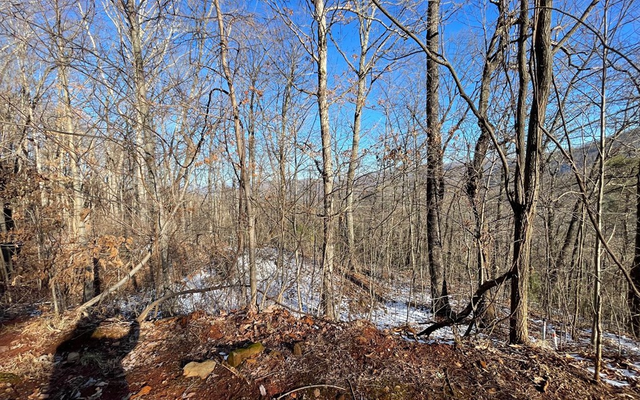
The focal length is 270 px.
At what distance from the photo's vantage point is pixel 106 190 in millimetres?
4445

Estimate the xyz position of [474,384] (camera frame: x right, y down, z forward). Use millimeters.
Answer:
(1289, 1539, 2209)

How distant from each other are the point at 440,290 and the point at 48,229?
7903 millimetres

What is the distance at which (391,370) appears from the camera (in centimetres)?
241

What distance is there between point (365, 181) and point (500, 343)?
3.10 m

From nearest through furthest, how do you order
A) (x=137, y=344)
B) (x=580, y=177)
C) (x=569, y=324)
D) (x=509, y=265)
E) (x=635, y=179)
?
(x=580, y=177)
(x=137, y=344)
(x=509, y=265)
(x=569, y=324)
(x=635, y=179)

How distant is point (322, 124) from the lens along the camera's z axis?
514cm

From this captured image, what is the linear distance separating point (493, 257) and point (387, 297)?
138 inches

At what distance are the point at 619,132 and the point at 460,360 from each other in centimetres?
517

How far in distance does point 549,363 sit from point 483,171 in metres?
3.45

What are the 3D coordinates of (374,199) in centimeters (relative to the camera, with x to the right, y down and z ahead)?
(168, -1, 816)

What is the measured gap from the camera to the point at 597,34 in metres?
2.36

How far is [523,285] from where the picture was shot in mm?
2850

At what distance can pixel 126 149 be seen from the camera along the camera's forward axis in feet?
14.4

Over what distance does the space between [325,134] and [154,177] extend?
3.18 metres

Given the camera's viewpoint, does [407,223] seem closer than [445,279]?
No

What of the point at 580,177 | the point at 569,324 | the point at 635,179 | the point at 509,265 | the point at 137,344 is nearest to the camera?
the point at 580,177

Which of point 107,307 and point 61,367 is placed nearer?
point 61,367

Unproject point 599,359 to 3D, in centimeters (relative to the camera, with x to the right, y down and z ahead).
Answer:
(240, 136, 227)

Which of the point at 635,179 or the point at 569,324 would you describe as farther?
the point at 635,179

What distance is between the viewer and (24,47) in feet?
18.3

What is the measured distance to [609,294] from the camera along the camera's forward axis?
4.78 m

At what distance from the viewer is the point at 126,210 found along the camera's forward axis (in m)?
4.59
